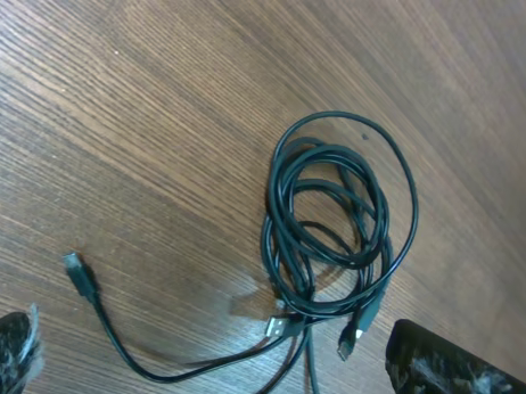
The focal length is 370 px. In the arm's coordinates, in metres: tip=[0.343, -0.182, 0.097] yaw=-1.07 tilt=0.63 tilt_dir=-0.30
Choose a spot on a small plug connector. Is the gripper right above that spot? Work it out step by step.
Small plug connector: pixel (79, 269)
Where the gripper would land: (115, 264)
Gap right in the image ≈ -0.017 m
Gap up in the image ≈ -0.001 m
Image right, in the arm's axes = (cos(yaw), sin(yaw)) = (cos(-1.07), sin(-1.07)) = (0.480, -0.877)
Image up, in the arm's axes = (-sin(yaw), cos(yaw)) = (0.877, 0.480)
Move = gap right × image right + gap up × image up = -0.017 × (0.480, -0.877) + (-0.001) × (0.877, 0.480) = (-0.009, 0.014) m
Goal = tip + move = (0.343, -0.182) + (-0.009, 0.014) = (0.334, -0.168) m
Length of the move = √((-0.009)² + 0.014²) = 0.017 m
Lined up (within 0.02 m)? 0.017 < 0.02, so yes
